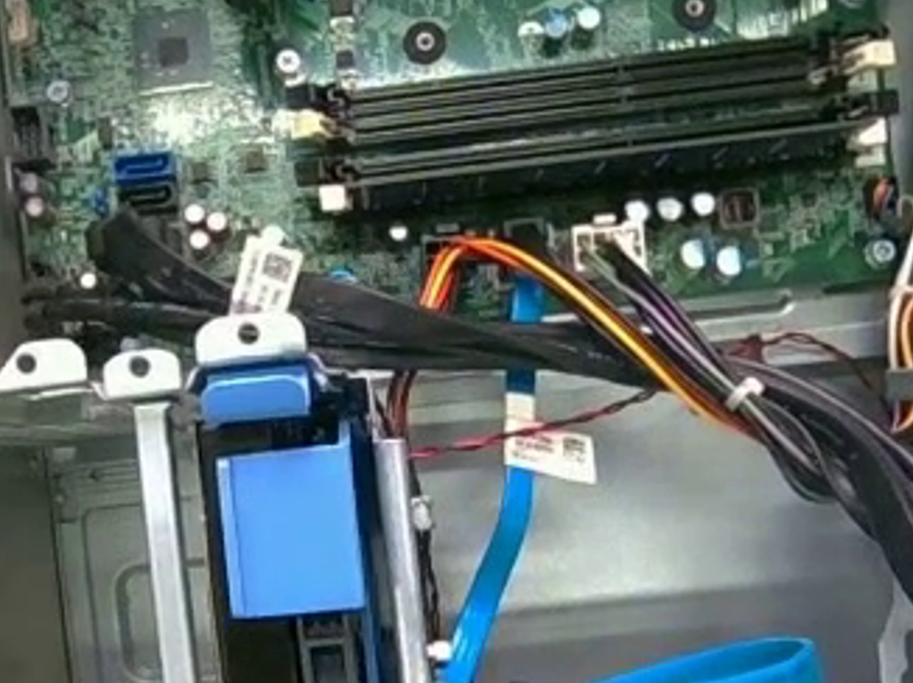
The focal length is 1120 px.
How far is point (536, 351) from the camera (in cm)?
26.2
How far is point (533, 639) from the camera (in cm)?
33.3
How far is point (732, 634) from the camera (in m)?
0.329
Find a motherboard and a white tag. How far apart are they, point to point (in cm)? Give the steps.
Motherboard: at (371, 32), depth ≈ 31.4 cm
White tag: at (547, 452), depth ≈ 26.9 cm
Gap across the image ≈ 12.7 cm
Depth gap = 31.4 - 26.9 = 4.5 cm
Straight-line distance = sqrt(gap across the image^2 + depth gap^2) = sqrt(12.7^2 + 4.5^2) = 13.5 cm
